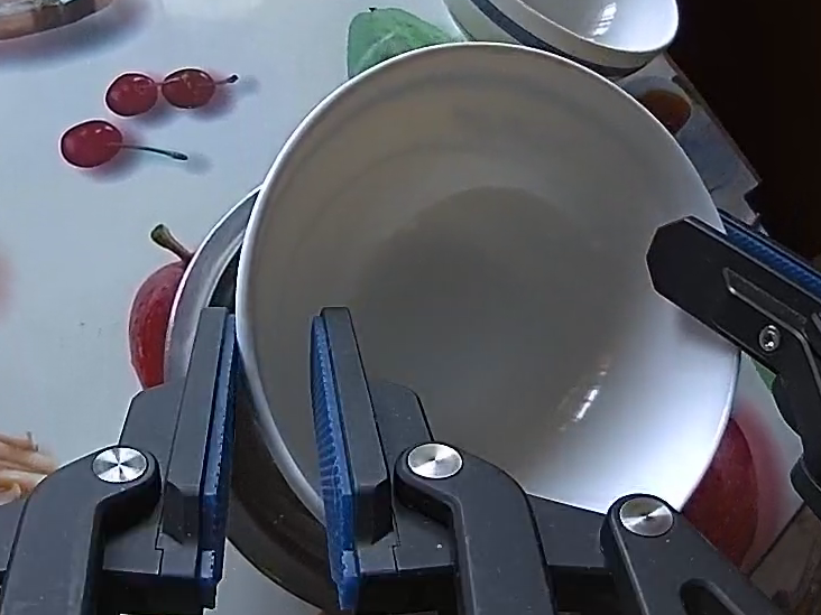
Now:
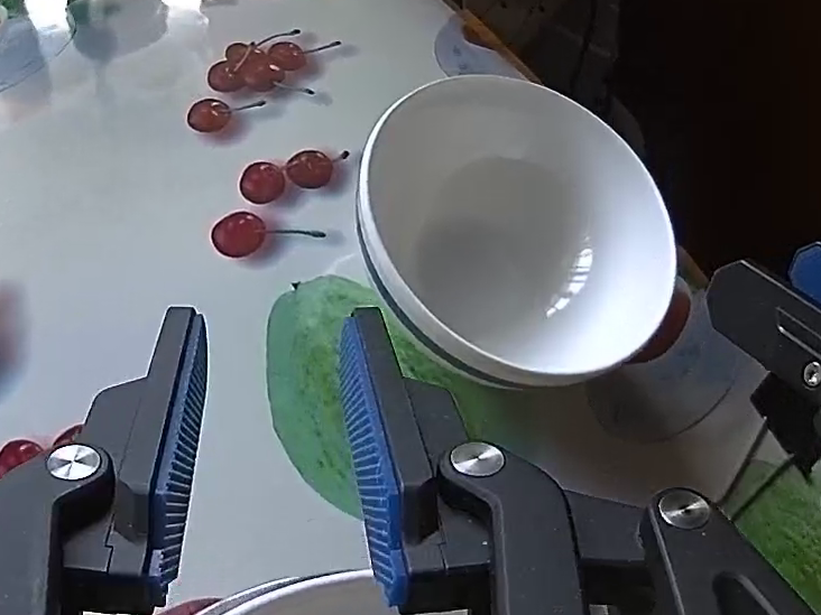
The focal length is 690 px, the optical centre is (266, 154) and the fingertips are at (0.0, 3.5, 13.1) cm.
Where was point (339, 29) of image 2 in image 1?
out of view
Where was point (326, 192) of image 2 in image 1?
out of view
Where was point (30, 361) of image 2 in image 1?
[149, 23]
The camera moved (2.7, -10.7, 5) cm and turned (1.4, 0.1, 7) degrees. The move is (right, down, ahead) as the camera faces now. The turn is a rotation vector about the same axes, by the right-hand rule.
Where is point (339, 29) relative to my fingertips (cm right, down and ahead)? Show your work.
Match in image 1: out of view, so can't triangulate
Depth ≈ 32.9 cm
Right of the camera = (x - centre x) * depth / focal length = (339 - 266) * 32.9 / 690 = 3.5 cm
Down from the camera = (y - centre y) * depth / focal length = (29 - 154) * 32.9 / 690 = -6.0 cm
From the fingertips = (right, down, depth) - fingertips = (3.5, -6.0, 32.9) - (0.0, 3.5, 13.1) = (3.5, -9.5, 19.8) cm
Would closing now pinch that exact spot? no
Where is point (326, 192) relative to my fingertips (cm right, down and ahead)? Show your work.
Match in image 1: out of view, so can't triangulate
Depth ≈ 27.1 cm
Right of the camera = (x - centre x) * depth / focal length = (326 - 266) * 27.1 / 690 = 2.4 cm
Down from the camera = (y - centre y) * depth / focal length = (192 - 154) * 27.1 / 690 = 1.5 cm
From the fingertips = (right, down, depth) - fingertips = (2.4, 1.5, 27.1) - (0.0, 3.5, 13.1) = (2.4, -2.0, 14.0) cm
Would closing now pinch that exact spot? no
